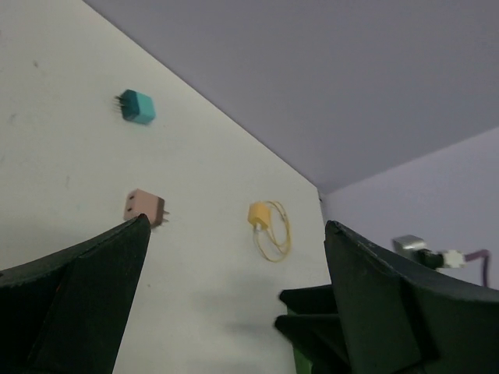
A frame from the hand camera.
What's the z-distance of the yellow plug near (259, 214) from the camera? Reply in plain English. Seen from the camera, the yellow plug near (259, 214) lies at a depth of 620 millimetres.
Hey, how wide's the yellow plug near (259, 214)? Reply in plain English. In reality, the yellow plug near (259, 214) is 48 millimetres wide.
